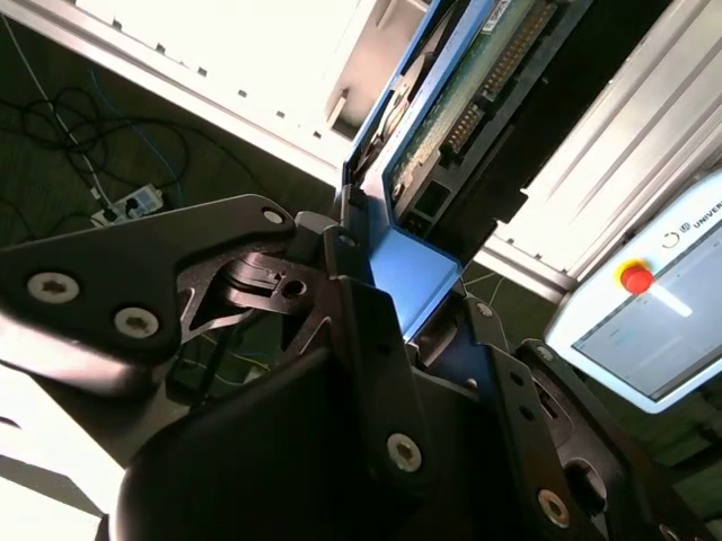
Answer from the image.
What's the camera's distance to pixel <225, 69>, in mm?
approx. 411 mm
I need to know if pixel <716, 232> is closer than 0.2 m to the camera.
no
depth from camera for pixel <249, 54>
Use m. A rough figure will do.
approx. 0.40 m
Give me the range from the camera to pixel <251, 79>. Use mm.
approx. 415 mm
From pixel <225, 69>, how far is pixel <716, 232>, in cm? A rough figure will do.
approx. 51 cm
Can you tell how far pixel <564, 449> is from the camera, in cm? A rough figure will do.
approx. 10 cm
